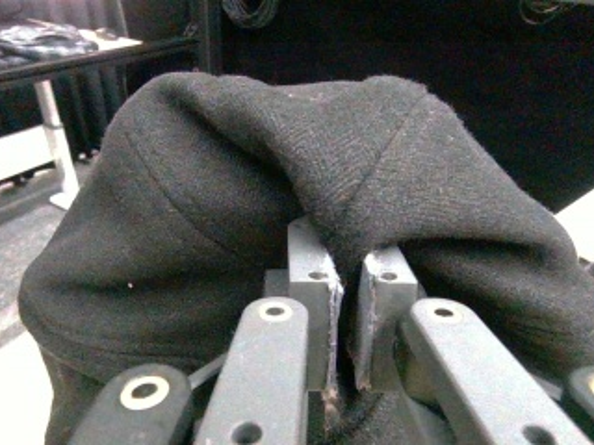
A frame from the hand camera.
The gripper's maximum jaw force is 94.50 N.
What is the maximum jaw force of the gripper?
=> The gripper's maximum jaw force is 94.50 N.
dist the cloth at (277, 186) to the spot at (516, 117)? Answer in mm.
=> Looks like 1282 mm.
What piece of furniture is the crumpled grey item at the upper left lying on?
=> Table
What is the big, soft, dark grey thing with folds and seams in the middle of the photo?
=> Cloth
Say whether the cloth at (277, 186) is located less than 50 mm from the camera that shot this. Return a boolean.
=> false
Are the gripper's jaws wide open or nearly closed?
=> Nearly closed
